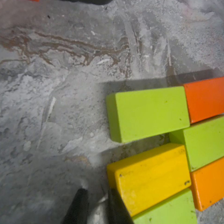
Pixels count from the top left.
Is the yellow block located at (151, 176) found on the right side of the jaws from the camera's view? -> Yes.
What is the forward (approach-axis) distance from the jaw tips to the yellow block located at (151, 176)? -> ~0.9 cm.
